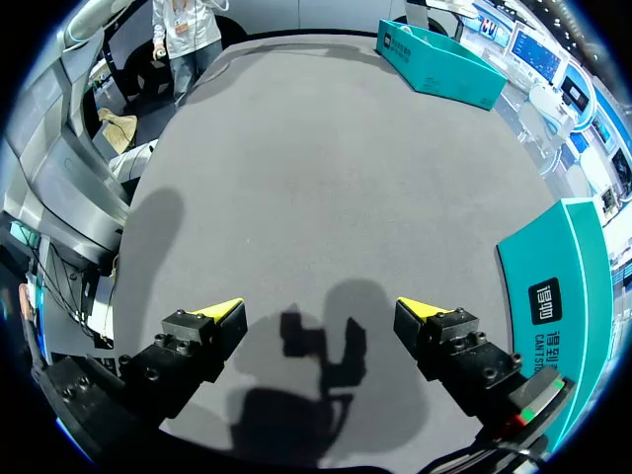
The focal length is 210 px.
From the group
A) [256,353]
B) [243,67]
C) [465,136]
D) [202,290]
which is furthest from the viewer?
[243,67]

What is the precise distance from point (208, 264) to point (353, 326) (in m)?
0.184

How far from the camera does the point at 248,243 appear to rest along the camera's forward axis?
242 mm

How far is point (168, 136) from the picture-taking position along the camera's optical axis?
1.119 ft

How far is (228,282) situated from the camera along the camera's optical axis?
0.725 ft

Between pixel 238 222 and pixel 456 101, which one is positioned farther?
pixel 456 101

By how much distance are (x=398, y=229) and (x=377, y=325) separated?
11.9 centimetres

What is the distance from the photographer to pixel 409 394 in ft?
0.537

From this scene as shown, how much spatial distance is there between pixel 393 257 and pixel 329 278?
80mm

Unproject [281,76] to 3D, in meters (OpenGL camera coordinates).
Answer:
(-0.097, 0.384, -0.426)

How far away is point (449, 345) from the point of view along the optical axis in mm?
60

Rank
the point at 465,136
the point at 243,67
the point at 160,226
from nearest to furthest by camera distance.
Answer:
1. the point at 160,226
2. the point at 465,136
3. the point at 243,67

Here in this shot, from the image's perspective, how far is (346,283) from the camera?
222 millimetres

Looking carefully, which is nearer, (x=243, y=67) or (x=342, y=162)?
(x=342, y=162)

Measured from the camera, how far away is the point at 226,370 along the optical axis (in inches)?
6.94

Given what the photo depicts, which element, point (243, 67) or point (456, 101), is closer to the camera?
point (456, 101)

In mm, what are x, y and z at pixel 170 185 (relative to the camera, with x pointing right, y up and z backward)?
(-252, 71, -282)

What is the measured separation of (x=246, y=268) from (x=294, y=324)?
0.277 feet

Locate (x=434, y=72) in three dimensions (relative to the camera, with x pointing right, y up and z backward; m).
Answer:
(0.274, 0.374, -0.345)

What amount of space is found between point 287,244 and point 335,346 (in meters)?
0.127

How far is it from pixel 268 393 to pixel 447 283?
0.805ft

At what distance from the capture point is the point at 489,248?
237mm

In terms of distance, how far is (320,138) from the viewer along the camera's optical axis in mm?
317
